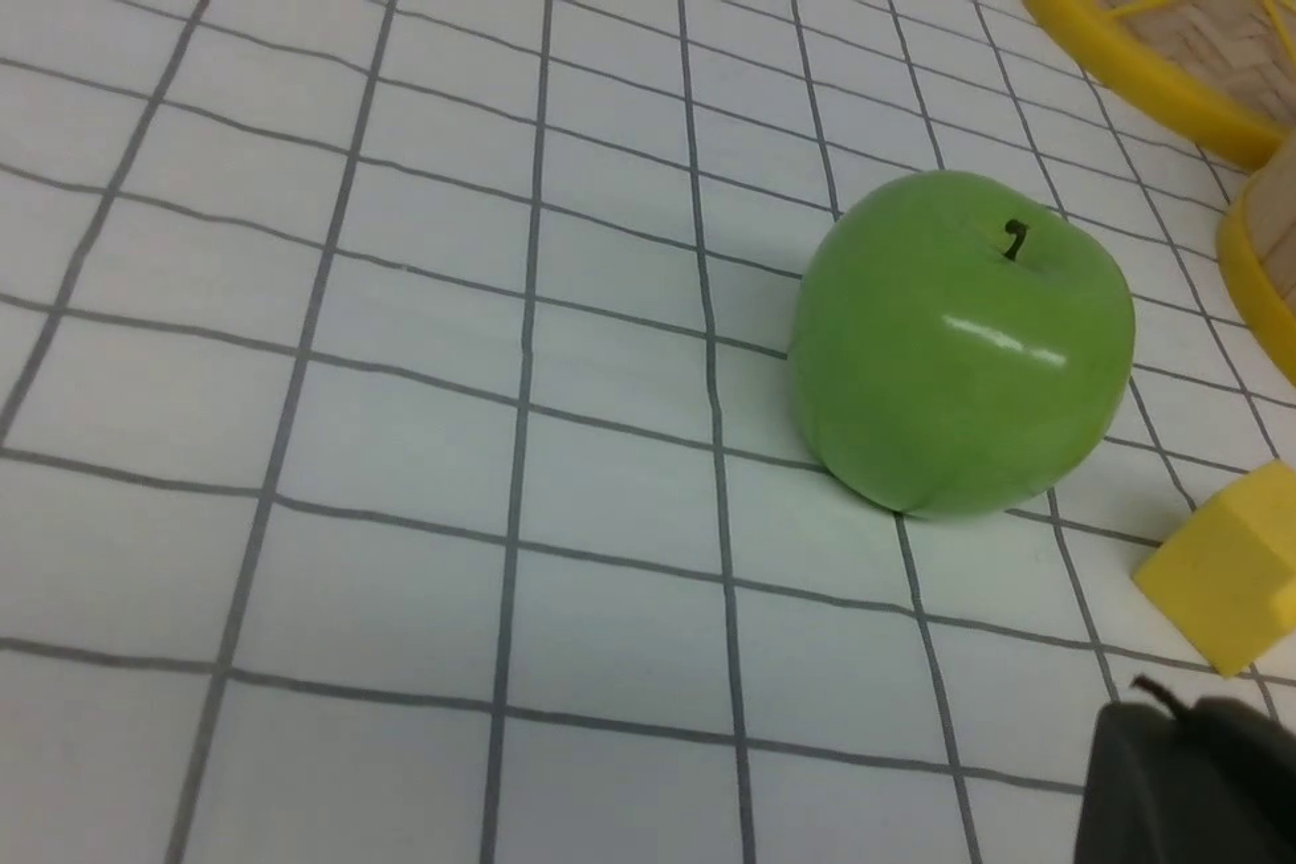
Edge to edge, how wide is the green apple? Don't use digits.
three inches
